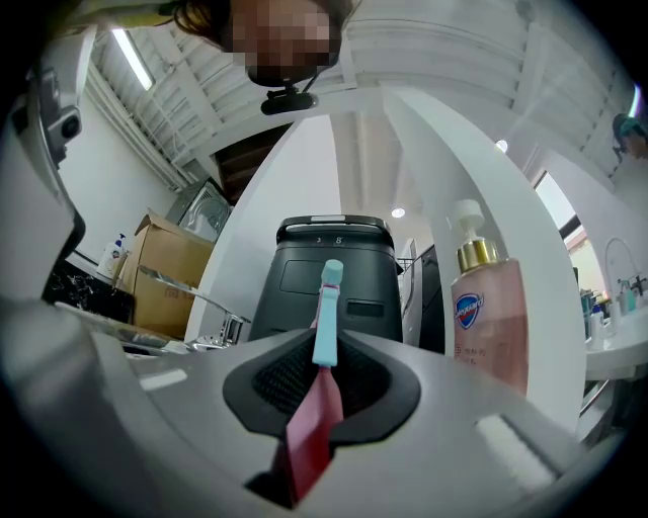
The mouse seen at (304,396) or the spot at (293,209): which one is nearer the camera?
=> Can't see any mouse.
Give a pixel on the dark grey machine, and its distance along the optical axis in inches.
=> (370,275), 19.6 in
